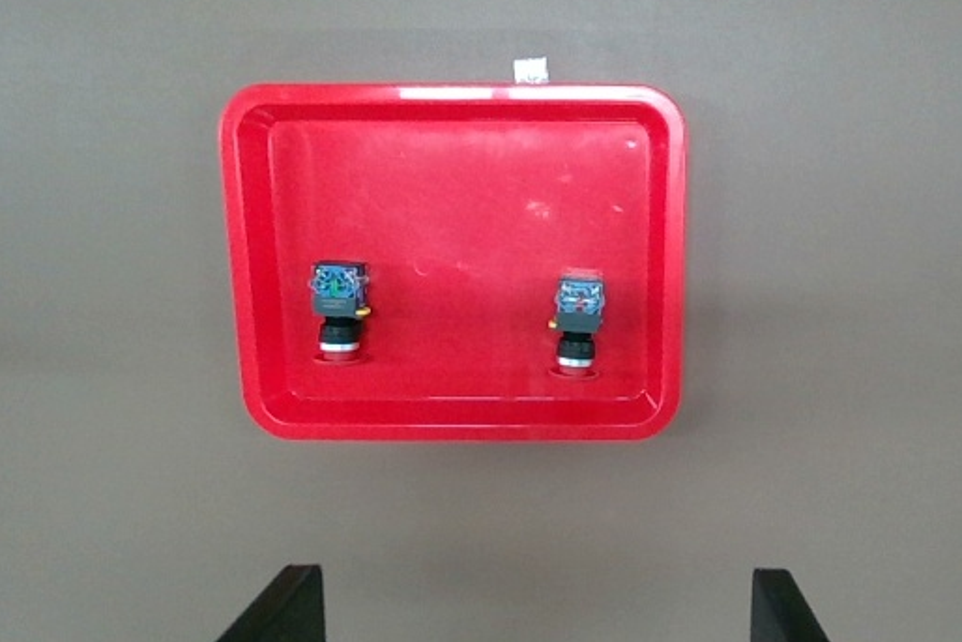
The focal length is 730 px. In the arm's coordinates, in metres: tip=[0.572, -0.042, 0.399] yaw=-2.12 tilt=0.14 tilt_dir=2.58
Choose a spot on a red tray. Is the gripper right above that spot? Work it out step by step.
Red tray: at (461, 96)
Going straight down, the gripper lands at: (573, 278)
Offset right in the image ~ -0.077 m
Offset up in the image ~ 0.131 m
Image right, in the arm's axes = (cos(yaw), sin(yaw)) = (cos(-2.12), sin(-2.12)) = (-0.522, -0.853)
Image up, in the arm's axes = (-sin(yaw), cos(yaw)) = (0.853, -0.522)
Move = offset right * image right + offset up * image up = -0.077 * (-0.522, -0.853) + 0.131 * (0.853, -0.522) = (0.152, -0.003) m
Target = tip + move = (0.572, -0.042) + (0.152, -0.003) = (0.724, -0.045) m
Distance to move = sqrt(0.152**2 + (-0.003)**2) = 0.152 m
Lined up (within 0.02 m)? 0.152 >= 0.02, so no
